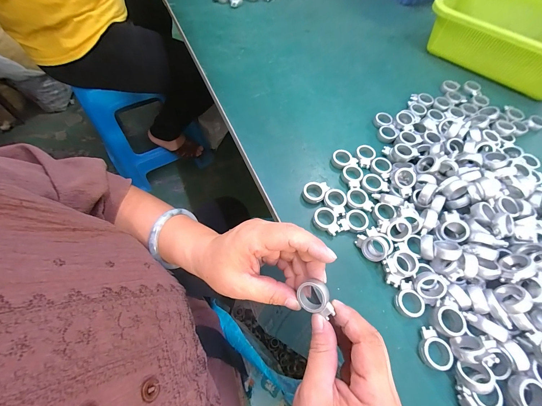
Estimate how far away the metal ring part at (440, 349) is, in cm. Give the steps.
Opposite edges: (421, 329), (453, 364)
Actual size ~ 4.4 cm
Size in pixels = sqrt((453 - 421)**2 + (364 - 329)**2) = 47 px
Focal length ~ 240 px
Depth = focal length * actual size / size in pixels = 240 * 4.4 / 47 = 22.5 cm
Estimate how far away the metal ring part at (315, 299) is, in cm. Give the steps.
Opposite edges: (314, 279), (327, 320)
Actual size ~ 3.5 cm
Size in pixels = sqrt((327 - 314)**2 + (320 - 279)**2) = 43 px
Depth = focal length * actual size / size in pixels = 240 * 3.5 / 43 = 19.5 cm
